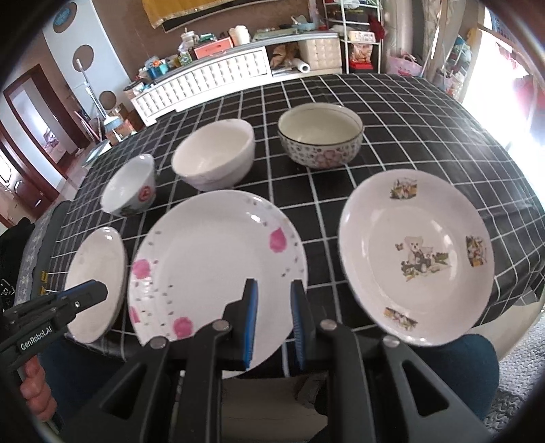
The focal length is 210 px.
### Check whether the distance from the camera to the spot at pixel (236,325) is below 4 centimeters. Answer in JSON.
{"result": false}

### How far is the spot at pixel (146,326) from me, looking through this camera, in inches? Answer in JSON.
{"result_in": 6.5}

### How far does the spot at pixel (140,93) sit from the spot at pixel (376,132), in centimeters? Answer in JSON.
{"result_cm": 178.4}

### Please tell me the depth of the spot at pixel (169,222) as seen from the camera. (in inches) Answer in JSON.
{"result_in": 8.6}

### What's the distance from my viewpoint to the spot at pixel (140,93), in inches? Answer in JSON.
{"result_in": 45.2}

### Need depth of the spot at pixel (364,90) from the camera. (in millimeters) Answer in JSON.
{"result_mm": 354}

